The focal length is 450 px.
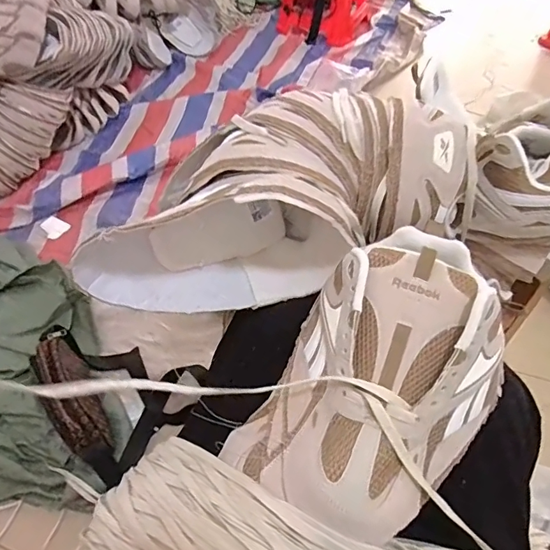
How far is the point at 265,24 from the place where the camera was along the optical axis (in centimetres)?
181.8

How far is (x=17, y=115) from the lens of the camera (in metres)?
1.22

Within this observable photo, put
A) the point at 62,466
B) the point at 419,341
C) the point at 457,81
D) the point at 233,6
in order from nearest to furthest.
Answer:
the point at 419,341
the point at 62,466
the point at 457,81
the point at 233,6

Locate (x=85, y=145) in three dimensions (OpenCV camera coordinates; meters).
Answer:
(-0.590, -0.404, 1.406)

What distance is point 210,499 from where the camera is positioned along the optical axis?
0.34m

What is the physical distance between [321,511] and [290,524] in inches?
1.08

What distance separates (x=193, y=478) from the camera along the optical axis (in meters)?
0.36

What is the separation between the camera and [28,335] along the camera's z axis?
93.7 centimetres

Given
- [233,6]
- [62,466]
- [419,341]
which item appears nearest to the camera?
[419,341]

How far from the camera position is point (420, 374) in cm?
32.2

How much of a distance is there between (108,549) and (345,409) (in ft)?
0.70

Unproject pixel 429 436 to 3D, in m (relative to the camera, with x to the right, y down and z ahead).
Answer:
(0.111, 0.116, 0.323)

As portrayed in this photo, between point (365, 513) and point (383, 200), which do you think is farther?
point (383, 200)

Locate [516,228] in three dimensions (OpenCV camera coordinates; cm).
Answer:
(23.0, -4.4, 43.1)

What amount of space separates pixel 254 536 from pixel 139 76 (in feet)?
5.56

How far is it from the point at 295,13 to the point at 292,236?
1.61 m

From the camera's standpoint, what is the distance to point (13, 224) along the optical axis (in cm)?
119.6

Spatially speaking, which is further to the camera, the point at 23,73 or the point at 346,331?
the point at 23,73

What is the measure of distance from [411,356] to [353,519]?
11.5 centimetres

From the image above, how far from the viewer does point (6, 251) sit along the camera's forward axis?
108.7cm

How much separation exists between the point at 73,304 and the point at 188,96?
34.13 inches

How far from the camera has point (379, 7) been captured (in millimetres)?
1916

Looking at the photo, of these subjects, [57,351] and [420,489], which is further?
[57,351]
